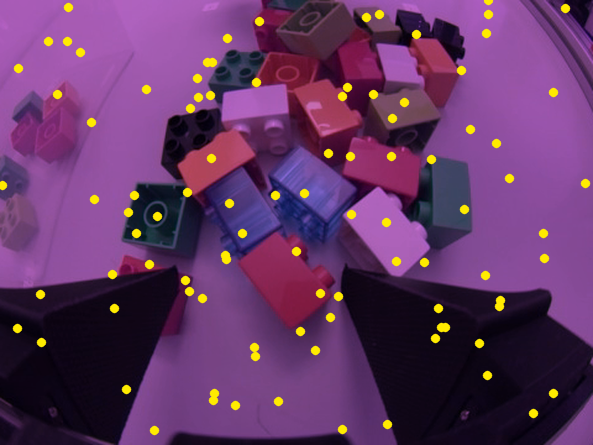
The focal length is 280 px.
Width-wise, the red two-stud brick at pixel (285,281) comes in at 19 millimeters.
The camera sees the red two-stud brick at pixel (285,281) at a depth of 96 millimeters.
